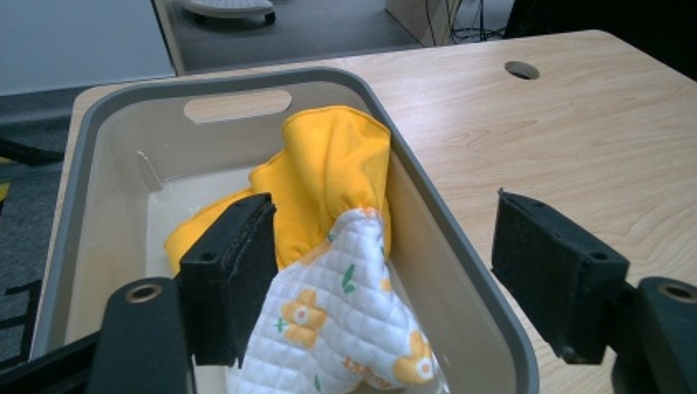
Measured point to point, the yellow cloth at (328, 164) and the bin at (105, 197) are 141 mm apart.
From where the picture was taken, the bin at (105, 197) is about 220 mm away.
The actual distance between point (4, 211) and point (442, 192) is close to 1215 mm.
